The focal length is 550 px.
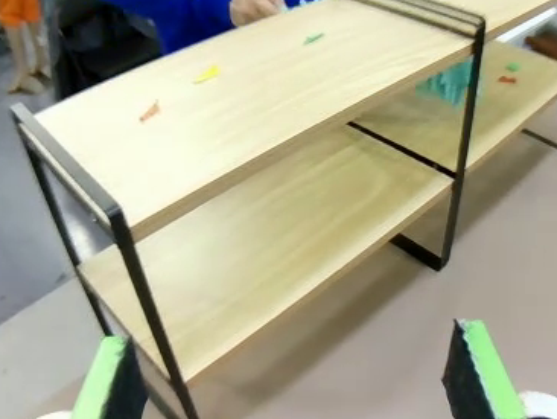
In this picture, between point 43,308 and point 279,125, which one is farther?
point 43,308

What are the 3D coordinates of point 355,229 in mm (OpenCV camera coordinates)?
(82, 21, 587)

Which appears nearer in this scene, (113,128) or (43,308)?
(113,128)

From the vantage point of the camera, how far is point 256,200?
635mm

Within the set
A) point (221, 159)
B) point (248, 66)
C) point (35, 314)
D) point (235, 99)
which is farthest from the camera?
point (35, 314)

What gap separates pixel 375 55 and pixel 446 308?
360mm

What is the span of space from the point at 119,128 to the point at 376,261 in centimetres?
44.9

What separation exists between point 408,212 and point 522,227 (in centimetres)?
30.0

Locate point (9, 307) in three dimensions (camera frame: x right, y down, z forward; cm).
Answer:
(-99.1, 35.9, 185.4)

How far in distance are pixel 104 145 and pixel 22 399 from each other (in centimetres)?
144.4

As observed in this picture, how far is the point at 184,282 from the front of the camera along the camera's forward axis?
1.792 feet

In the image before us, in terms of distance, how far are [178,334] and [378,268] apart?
347 mm

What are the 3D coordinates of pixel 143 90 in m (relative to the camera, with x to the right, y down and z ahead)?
(-0.120, -0.105, 0.474)

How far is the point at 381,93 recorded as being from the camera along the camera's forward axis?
1.482 ft

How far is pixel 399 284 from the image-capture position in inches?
28.73

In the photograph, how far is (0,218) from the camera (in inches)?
89.12

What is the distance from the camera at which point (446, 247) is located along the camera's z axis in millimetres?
715

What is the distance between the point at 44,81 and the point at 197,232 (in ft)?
10.131

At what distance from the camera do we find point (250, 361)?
0.654m

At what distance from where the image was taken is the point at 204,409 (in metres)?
0.607

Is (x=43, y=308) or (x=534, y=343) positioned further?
(x=43, y=308)

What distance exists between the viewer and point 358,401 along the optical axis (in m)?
0.603

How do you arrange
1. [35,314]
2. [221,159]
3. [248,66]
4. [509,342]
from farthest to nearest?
[35,314] → [509,342] → [248,66] → [221,159]
